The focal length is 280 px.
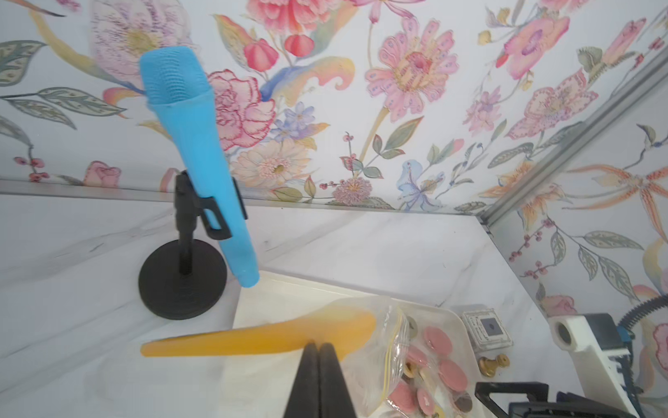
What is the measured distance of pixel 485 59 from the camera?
45.4cm

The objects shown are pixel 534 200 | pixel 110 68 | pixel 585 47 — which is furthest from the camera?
pixel 534 200

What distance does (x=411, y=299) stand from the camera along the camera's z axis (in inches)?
20.61

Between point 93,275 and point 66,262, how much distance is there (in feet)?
0.121

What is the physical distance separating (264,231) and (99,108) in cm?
28.4

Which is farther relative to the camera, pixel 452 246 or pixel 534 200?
pixel 534 200

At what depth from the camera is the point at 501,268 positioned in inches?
27.00

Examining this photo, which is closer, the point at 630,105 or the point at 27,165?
the point at 27,165

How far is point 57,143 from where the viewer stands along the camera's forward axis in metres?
0.370

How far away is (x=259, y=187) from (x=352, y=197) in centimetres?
20.8

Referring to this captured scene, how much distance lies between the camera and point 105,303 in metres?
0.329

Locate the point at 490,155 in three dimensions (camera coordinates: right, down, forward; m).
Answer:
(0.351, -0.113, 0.640)

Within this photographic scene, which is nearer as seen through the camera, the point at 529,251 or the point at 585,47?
the point at 585,47

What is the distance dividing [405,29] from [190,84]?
1.033 feet

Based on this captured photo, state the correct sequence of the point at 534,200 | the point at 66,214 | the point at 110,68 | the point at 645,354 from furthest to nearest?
the point at 534,200
the point at 645,354
the point at 66,214
the point at 110,68

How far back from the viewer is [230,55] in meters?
0.348

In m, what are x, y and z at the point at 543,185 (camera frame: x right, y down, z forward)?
(0.528, -0.056, 0.725)

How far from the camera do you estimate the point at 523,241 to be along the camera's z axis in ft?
2.501

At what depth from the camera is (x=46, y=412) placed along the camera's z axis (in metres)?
0.258

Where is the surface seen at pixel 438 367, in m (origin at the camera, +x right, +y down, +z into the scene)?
(0.161, 0.229, 0.442)

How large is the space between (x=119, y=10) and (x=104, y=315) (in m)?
0.328

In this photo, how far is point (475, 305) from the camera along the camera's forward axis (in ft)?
1.891

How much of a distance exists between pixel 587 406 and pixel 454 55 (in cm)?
42.4
